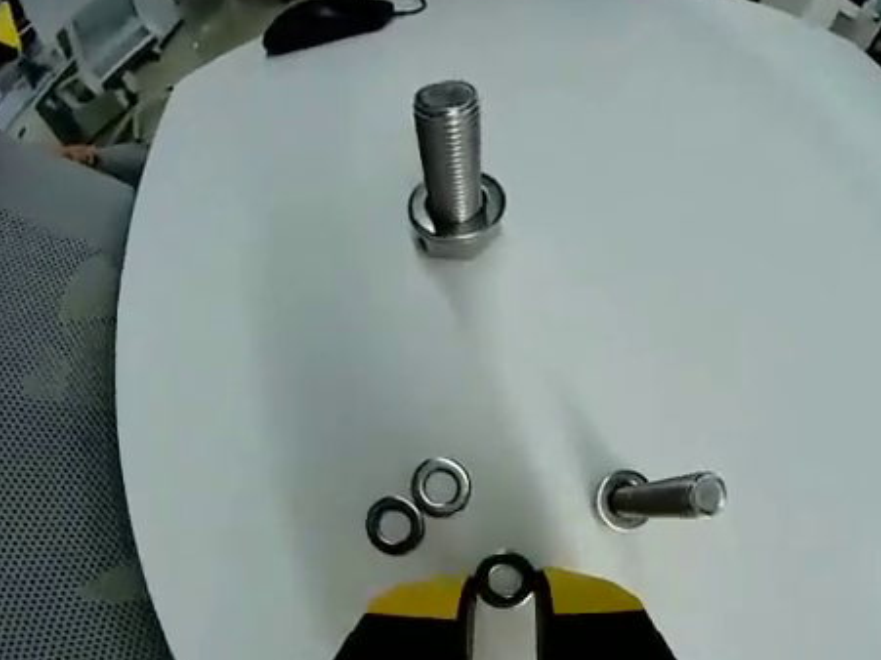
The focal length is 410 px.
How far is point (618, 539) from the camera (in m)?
0.126
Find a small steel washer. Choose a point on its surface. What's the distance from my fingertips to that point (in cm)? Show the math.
Where the fingertips would meet: at (521, 561), depth: about 12.8 cm
Small steel washer: at (436, 467), depth: about 13.2 cm
Ahead = object depth - fingertip depth = 13.2 - 12.8 = 0.4 cm
Right of the fingertips: about -2.8 cm
Down from the fingertips: about -3.1 cm
Straight-line distance = sqrt(ahead^2 + right^2 + down^2) = sqrt(0.4^2 + (-2.8)^2 + (-3.1)^2) = 4.2 cm
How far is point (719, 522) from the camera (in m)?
0.126
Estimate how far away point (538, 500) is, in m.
0.130
